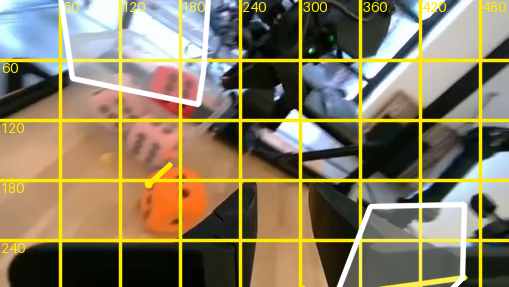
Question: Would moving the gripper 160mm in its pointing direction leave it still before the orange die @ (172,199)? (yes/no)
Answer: Yes

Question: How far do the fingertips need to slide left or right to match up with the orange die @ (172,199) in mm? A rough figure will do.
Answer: left 136

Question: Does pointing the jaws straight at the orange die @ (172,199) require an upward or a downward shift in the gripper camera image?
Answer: down

